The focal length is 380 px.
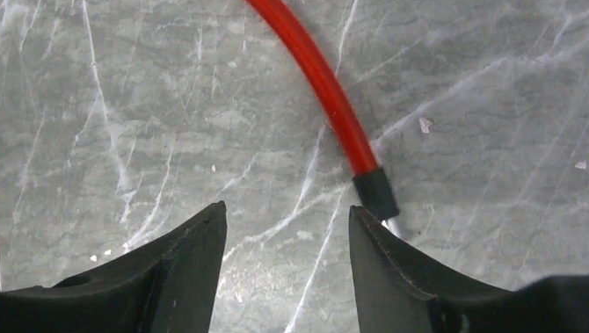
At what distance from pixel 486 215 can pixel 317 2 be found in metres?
0.138

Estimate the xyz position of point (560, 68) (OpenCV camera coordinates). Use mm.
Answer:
(126, -47, 177)

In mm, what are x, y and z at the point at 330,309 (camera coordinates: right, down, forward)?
(20, 80, 212)

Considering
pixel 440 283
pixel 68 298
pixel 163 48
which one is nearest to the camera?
pixel 68 298

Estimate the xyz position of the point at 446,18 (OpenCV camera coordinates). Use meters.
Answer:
(0.074, -0.072, 0.183)

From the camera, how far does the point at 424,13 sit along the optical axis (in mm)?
184

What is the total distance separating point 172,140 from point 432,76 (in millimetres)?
143

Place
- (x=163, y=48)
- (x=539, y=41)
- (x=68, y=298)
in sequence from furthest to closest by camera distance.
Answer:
(x=163, y=48) → (x=539, y=41) → (x=68, y=298)

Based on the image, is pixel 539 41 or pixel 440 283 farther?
pixel 539 41

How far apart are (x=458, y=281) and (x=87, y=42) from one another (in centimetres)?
22.5

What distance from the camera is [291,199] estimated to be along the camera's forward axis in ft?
0.681

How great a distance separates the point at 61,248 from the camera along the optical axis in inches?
9.31

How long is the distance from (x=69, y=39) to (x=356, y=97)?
16.6 centimetres

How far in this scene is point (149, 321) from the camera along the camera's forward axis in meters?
0.077

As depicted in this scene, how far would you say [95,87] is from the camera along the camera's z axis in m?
0.219

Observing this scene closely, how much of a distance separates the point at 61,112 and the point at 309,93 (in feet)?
0.481

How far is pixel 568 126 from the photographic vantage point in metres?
0.180

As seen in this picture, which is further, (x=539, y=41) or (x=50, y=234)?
(x=50, y=234)

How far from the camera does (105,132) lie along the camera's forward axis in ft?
0.726

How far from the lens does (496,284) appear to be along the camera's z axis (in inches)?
7.68

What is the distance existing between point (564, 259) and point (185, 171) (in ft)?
0.669

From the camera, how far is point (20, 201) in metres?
0.237

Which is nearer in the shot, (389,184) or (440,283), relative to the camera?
(440,283)
